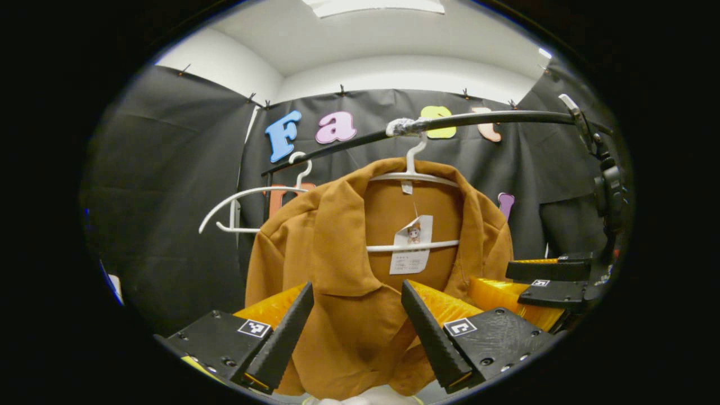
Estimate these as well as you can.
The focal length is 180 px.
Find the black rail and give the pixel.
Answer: (478, 120)
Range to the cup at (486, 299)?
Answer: This photo doesn't show any cup.
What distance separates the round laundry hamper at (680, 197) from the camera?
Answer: I can't spot any round laundry hamper.
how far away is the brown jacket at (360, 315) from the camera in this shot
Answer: Around 6.6 in.
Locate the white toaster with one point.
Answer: I don't see the white toaster anywhere in the frame.
